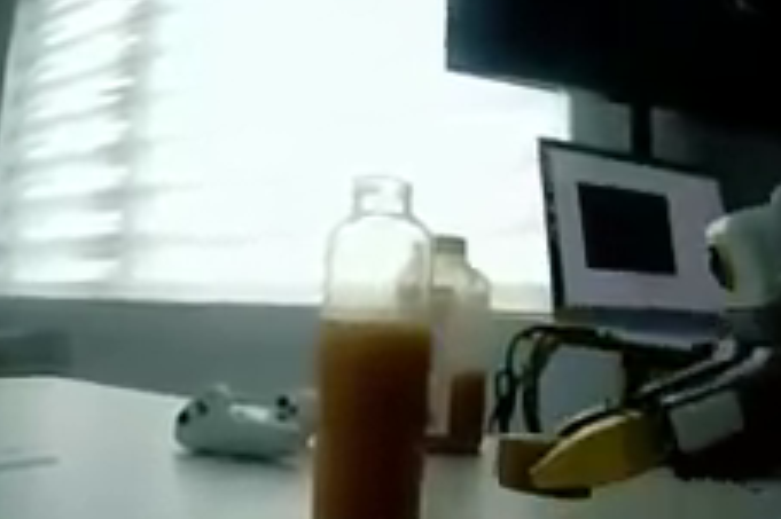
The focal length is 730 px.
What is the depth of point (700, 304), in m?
0.978
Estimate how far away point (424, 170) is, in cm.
140.4
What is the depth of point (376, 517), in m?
0.421
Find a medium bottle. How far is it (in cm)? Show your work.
Pixel: (369, 362)
Endpoints: (317, 355), (427, 359)
Span in pixels = sqrt((427 - 317)^2 + (359 - 355)^2) = 110 px
True span: about 6.3 cm
Depth = focal length * true span / span in pixels = 730 * 6.3 / 110 = 41.8 cm
